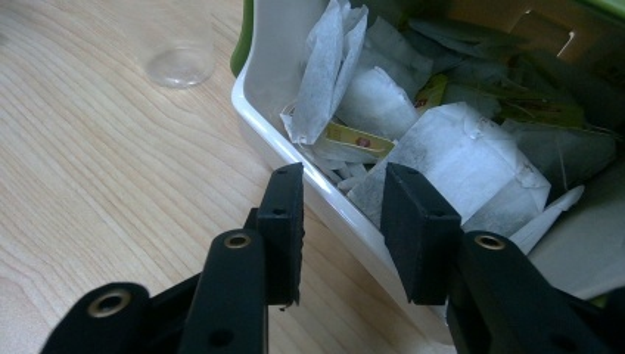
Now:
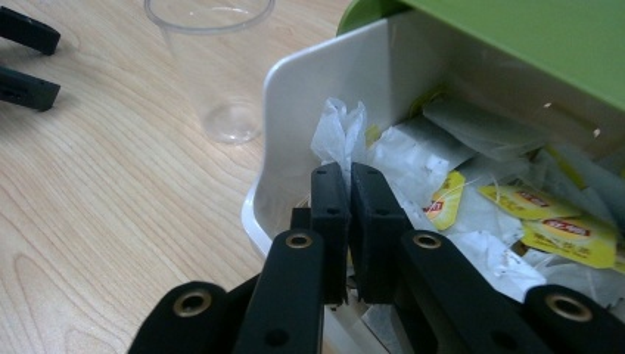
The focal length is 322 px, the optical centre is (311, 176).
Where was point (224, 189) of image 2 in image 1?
[162, 131]
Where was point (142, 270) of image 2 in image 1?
[62, 210]
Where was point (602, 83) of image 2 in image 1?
out of view
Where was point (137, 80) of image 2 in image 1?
[77, 21]
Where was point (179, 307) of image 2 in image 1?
on the gripper
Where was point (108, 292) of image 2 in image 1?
[20, 232]
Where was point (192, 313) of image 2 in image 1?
on the gripper
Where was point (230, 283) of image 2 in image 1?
[158, 224]
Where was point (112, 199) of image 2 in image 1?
[36, 140]
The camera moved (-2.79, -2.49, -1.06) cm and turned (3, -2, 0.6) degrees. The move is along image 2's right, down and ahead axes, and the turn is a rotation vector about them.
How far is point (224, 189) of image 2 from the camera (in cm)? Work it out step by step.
In image 1: (162, 131)
Lens distortion: small
With the camera's turn undone = (162, 131) rotated by (-3, 2, -0.6) degrees = (176, 150)
Disparity in x = 176 - 224 = -48 px
Pixels from centre = 176 - 311 = -135 px
Depth = (focal length × move right - pixels from centre × move ahead) / disparity = (322 × (-2.79) - (-135) × (-1.06)) / (-48) = (-898.38 - 143.1) / (-48) = -1041.48 / (-48) = 21.7 cm
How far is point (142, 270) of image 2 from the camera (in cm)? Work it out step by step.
In image 1: (62, 210)
Lens distortion: small
With the camera's turn undone = (62, 210) rotated by (-3, 2, -0.6) degrees = (78, 229)
Disparity in x = 78 - 142 = -64 px
Pixels from centre = 78 - 311 = -233 px
Depth = (focal length × move right - pixels from centre × move ahead) / disparity = (322 × (-2.79) - (-233) × (-1.06)) / (-64) = (-898.38 - 246.98) / (-64) = -1145.36 / (-64) = 17.9 cm
